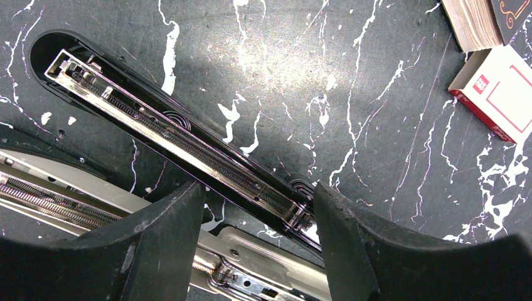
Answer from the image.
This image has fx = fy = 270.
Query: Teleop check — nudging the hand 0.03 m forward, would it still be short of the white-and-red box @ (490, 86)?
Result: yes
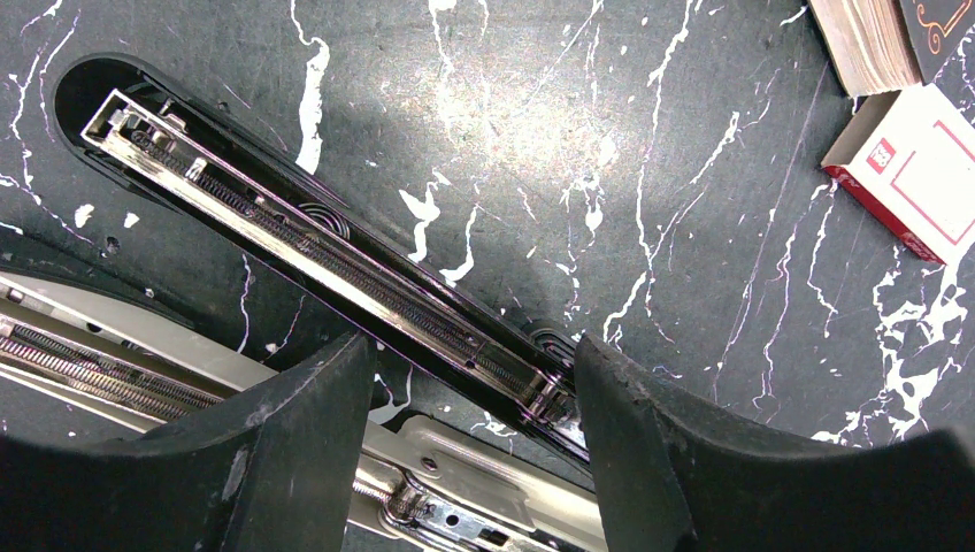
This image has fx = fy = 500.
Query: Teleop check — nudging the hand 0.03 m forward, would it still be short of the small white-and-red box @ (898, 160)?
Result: yes
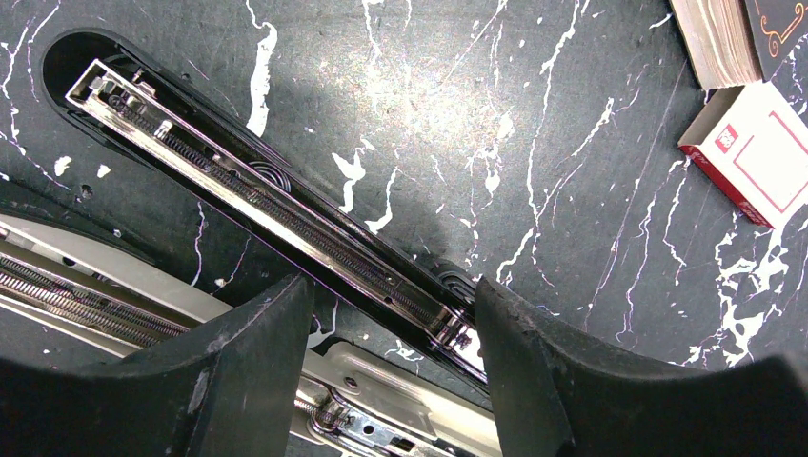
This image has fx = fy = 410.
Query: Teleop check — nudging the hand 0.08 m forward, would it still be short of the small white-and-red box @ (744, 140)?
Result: no
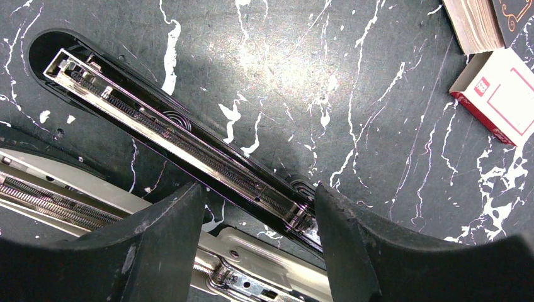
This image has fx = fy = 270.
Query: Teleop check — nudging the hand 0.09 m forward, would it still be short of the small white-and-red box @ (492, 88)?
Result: no
